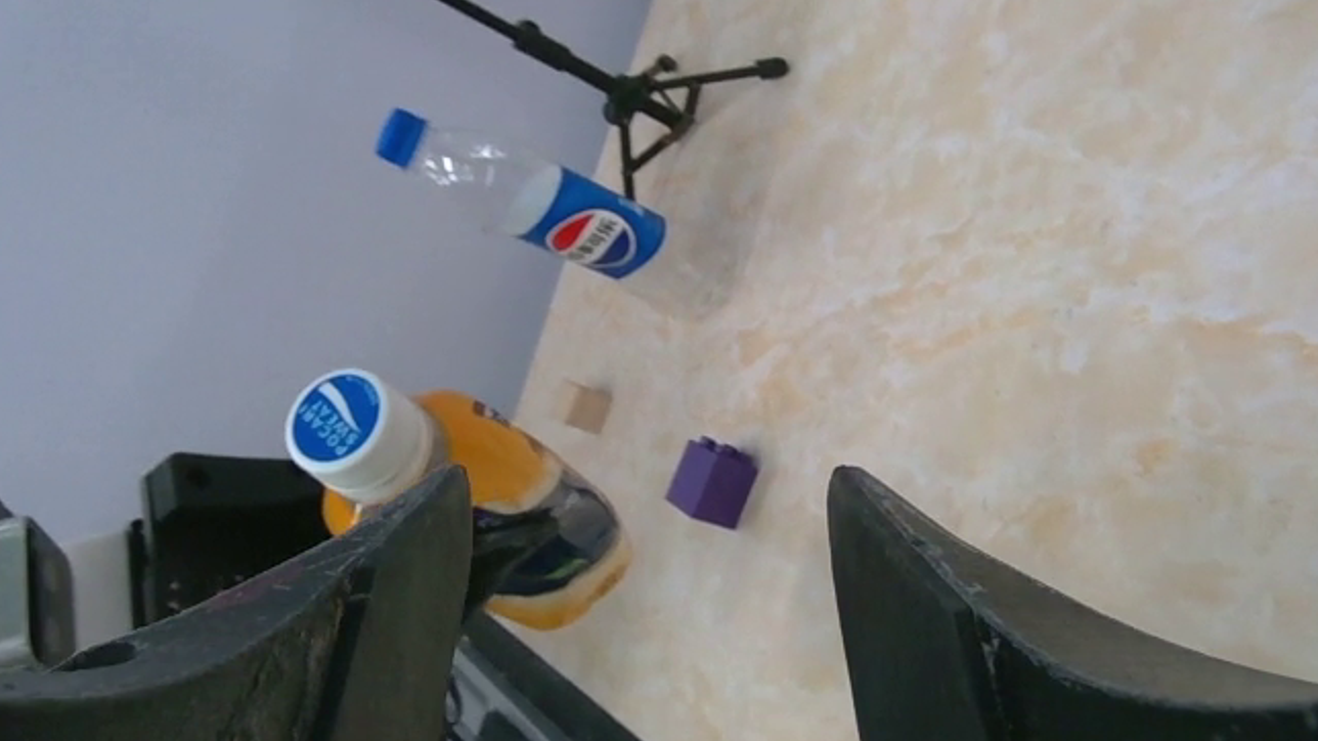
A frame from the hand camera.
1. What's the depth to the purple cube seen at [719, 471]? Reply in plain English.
The purple cube seen at [719, 471] has a depth from the camera of 49.0 centimetres.
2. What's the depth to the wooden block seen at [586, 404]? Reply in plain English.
The wooden block seen at [586, 404] has a depth from the camera of 66.6 centimetres.
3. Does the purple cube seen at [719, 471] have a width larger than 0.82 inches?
yes
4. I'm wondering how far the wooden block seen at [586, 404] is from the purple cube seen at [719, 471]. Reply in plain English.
The distance of the purple cube seen at [719, 471] from the wooden block seen at [586, 404] is about 20.0 centimetres.
